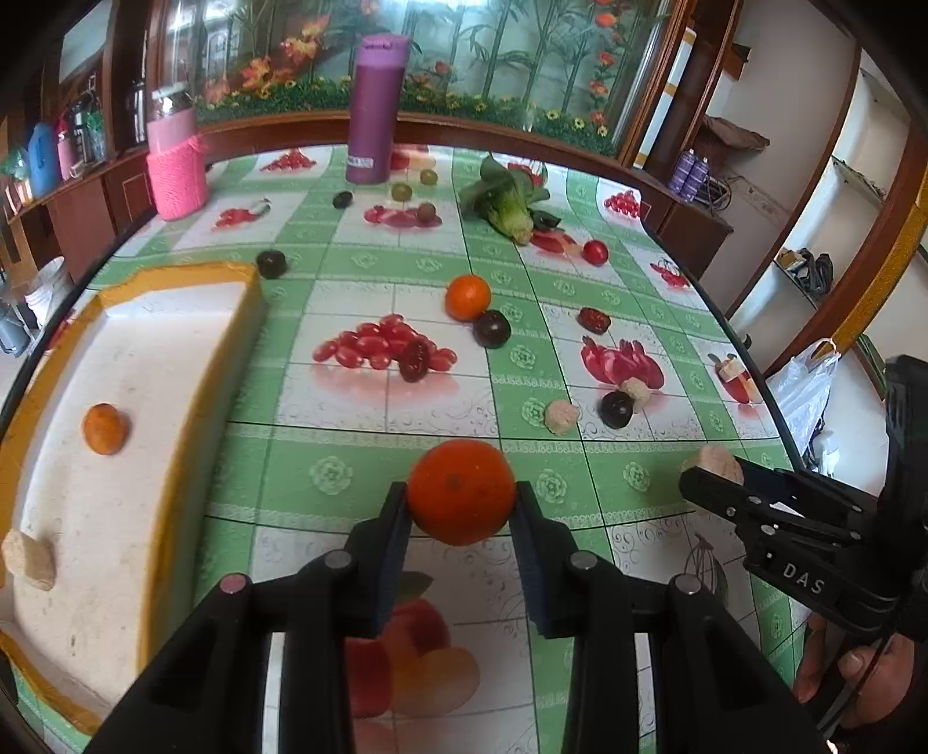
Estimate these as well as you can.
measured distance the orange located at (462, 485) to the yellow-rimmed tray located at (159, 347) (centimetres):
25.2
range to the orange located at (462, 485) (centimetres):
10.1
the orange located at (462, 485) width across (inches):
1.3
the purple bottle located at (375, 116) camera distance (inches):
13.1
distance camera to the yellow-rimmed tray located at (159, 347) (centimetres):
19.5
